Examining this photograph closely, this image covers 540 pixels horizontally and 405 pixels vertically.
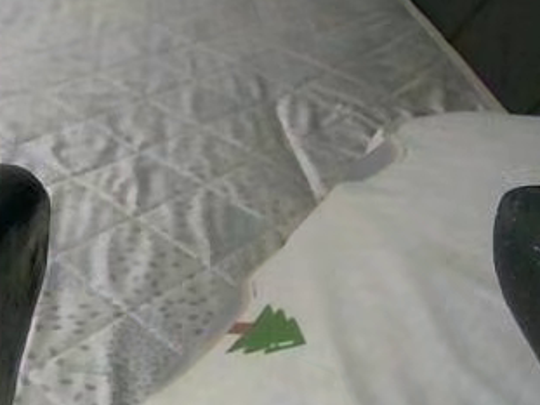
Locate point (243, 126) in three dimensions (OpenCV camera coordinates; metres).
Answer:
(-0.033, -0.096, 0.877)

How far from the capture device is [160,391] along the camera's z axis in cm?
40.9

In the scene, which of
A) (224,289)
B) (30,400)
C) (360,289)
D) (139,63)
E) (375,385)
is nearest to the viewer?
(375,385)

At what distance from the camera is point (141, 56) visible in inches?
39.61

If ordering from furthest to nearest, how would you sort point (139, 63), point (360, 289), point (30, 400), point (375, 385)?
1. point (139, 63)
2. point (30, 400)
3. point (360, 289)
4. point (375, 385)

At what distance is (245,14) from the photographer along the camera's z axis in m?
1.19

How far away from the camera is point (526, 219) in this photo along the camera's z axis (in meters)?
0.10

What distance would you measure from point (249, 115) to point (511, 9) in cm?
39.9

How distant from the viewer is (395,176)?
54.0cm

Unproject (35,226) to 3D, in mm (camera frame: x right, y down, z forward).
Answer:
(-32, 3, 95)

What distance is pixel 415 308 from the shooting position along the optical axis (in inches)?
15.67

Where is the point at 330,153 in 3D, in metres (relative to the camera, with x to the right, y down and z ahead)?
(0.072, -0.060, 0.853)

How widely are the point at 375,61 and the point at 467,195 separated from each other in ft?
2.06

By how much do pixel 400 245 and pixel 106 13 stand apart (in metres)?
0.84

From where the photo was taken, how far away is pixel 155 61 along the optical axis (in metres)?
0.99

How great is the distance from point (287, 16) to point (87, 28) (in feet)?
1.13

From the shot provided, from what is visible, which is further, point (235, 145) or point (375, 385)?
point (235, 145)

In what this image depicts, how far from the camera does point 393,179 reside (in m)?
0.54

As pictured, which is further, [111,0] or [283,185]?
[111,0]

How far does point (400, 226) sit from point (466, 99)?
1.971 ft

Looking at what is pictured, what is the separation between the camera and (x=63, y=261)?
62.9 centimetres

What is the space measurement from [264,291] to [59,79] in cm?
58.3

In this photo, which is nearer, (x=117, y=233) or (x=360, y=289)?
(x=360, y=289)
